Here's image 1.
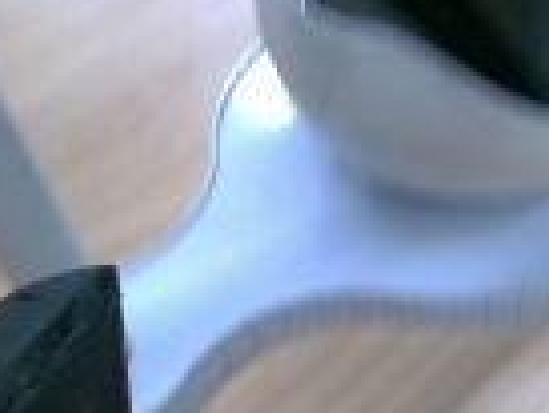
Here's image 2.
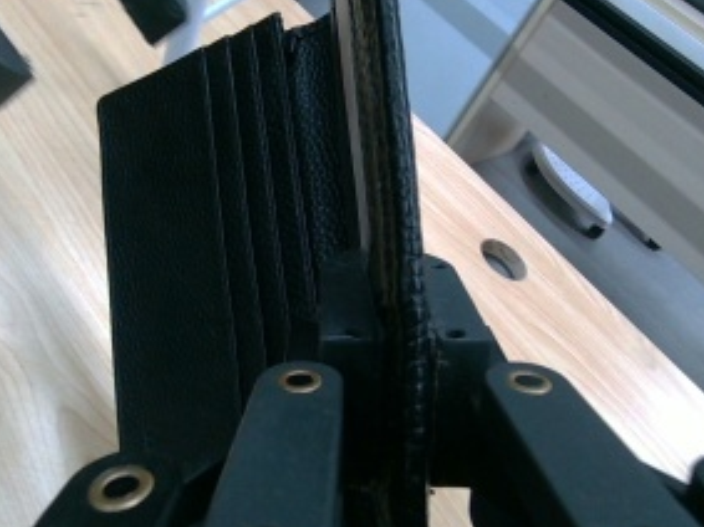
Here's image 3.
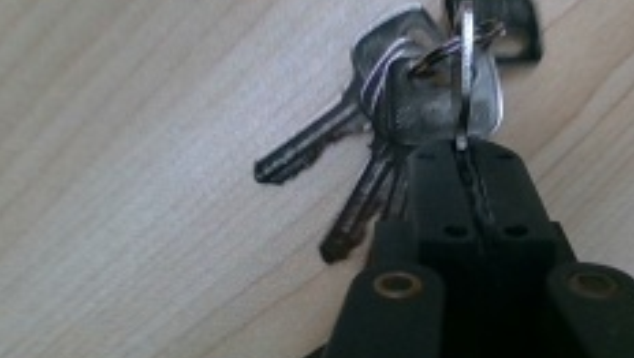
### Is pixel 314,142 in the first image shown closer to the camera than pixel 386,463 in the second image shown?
Nope.

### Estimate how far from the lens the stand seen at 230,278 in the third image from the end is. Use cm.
Approximately 26.6 cm.

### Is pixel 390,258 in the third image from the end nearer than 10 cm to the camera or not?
Nope.

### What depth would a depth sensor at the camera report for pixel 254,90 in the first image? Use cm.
Approximately 33.0 cm.

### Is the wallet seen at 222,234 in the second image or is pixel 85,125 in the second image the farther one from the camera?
Pixel 85,125 in the second image.

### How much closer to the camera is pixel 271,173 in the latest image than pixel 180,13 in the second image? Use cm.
8.2 cm.

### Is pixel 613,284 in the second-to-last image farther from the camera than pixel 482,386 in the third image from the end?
Yep.

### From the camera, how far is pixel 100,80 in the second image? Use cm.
Approximately 42.0 cm.

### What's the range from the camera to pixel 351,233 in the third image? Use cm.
Approximately 13.4 cm.

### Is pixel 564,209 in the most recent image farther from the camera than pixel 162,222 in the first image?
Nope.

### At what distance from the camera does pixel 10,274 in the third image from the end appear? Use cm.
Approximately 21.7 cm.

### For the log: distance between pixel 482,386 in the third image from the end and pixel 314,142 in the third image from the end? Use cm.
Approximately 10.7 cm.

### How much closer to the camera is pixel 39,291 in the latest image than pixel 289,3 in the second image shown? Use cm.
53.0 cm.

